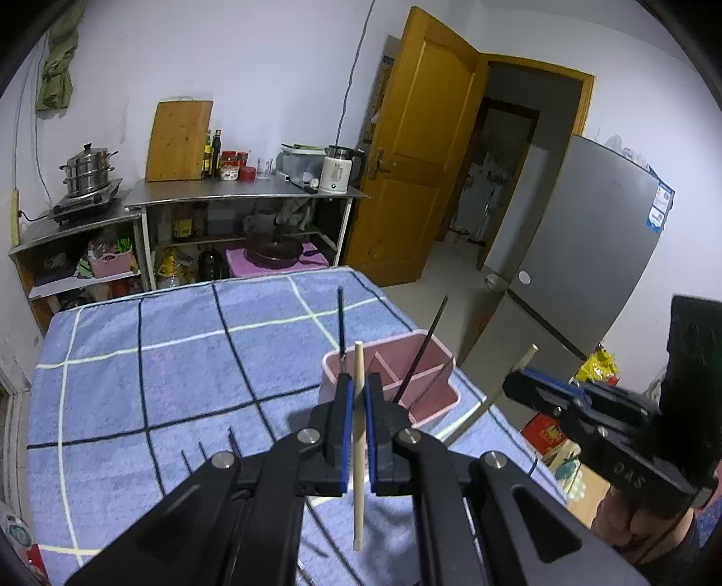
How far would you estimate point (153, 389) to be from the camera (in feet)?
1.015

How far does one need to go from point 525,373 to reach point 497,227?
10.205ft

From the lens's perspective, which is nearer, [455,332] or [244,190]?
[244,190]

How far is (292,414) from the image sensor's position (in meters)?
0.351

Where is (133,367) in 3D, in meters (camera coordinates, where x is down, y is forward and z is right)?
(0.090, 0.322, -0.347)

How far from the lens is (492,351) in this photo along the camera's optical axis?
122.0 centimetres

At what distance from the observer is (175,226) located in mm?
1175

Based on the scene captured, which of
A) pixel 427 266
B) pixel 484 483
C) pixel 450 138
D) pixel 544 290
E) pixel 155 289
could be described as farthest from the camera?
pixel 427 266

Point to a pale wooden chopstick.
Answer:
(359, 451)

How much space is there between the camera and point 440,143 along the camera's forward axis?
1516 millimetres

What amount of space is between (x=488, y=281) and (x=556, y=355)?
6.186 ft

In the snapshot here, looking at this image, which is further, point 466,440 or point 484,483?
point 466,440

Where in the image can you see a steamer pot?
(88,174)

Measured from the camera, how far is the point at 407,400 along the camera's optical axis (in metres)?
0.321

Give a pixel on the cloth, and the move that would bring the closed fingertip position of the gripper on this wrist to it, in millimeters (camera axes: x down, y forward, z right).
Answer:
(181, 361), offset (46, 234, -273)

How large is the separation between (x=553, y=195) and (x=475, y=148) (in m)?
2.705

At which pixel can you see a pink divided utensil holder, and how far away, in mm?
(429, 361), 338 mm

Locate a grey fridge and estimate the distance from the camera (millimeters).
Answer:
(587,253), 766 millimeters

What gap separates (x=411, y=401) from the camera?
33.1 centimetres

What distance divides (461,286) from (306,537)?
8.306ft

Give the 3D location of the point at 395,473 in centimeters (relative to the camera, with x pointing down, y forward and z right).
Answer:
(4.6, 6.8, 1.1)

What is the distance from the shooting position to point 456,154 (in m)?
1.646
